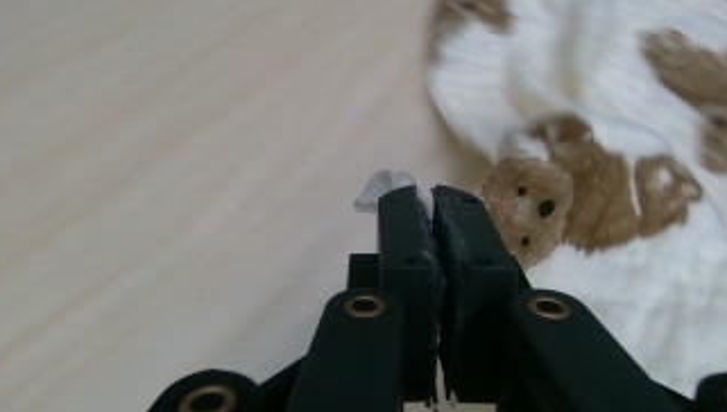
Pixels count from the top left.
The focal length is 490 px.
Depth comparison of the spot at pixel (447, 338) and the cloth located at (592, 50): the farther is the cloth located at (592, 50).
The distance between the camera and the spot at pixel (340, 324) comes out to 7 cm.
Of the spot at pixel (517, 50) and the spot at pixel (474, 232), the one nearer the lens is the spot at pixel (474, 232).
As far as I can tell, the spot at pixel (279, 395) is 7 cm from the camera.
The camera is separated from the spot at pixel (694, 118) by 20 cm.
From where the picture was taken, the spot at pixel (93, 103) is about 23 cm away.
